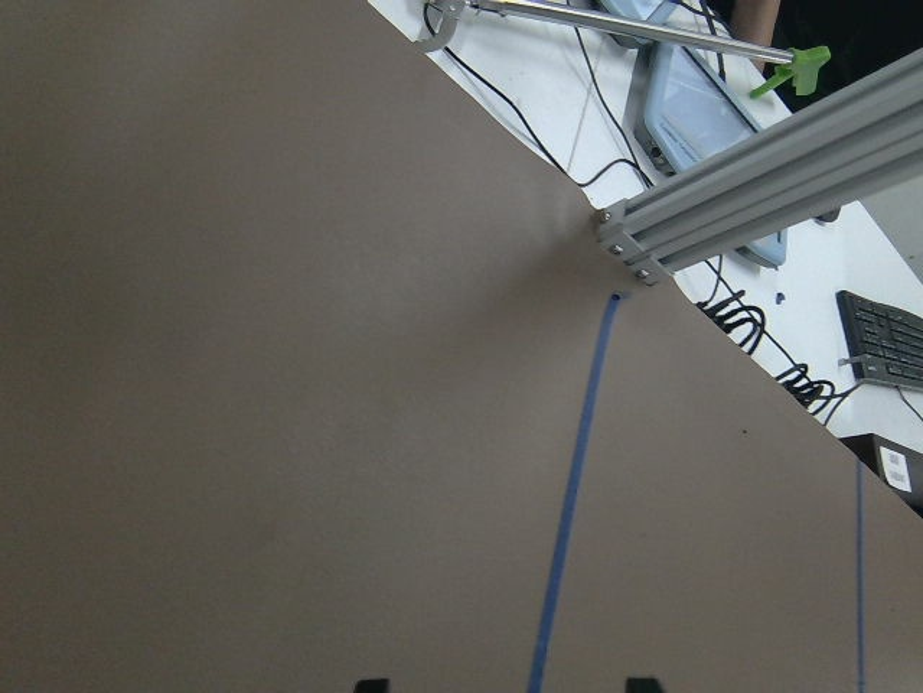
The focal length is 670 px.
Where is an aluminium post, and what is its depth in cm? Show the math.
Position in the image: (750, 189)
Opposite edges: (756, 135), (799, 221)
Size in pixels = √((799 - 756)² + (221 - 135)²) = 96 px
Real size ≈ 6.3 cm
Depth = focal length × real size / size in pixels = 670 × 6.3 / 96 = 44.0 cm
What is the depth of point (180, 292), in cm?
29.4
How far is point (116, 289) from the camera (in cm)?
27.7
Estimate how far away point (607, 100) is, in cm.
77.5
